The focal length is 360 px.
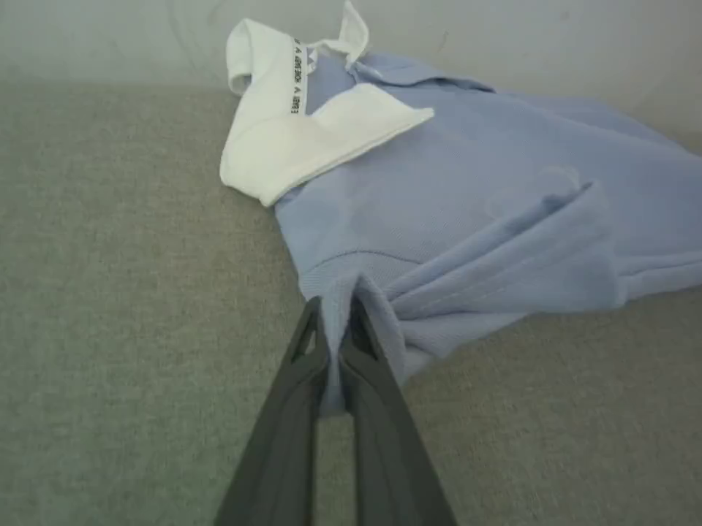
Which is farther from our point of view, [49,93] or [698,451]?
[49,93]

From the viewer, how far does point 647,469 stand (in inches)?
6.20

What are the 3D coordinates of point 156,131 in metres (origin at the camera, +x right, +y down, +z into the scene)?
(-0.119, -0.081, 0.214)

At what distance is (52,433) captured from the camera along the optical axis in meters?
0.12

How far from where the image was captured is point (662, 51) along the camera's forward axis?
0.41 meters

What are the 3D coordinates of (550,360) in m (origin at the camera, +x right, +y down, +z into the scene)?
(0.096, 0.047, 0.174)

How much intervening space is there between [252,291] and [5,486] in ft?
0.35

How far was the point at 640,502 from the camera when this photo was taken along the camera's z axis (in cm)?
15.0

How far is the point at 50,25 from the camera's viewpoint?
0.30 meters

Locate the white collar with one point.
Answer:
[290, 138]

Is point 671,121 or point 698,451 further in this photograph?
point 671,121

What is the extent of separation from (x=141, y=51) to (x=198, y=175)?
23.5 cm

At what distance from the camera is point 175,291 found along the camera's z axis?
0.523ft

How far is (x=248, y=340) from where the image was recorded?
0.15 meters

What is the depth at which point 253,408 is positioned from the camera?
14.0 cm

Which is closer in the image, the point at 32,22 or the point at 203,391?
the point at 203,391

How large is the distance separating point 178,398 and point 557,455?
15.7 centimetres

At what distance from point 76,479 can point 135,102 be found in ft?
0.70

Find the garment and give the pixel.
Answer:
(525,168)
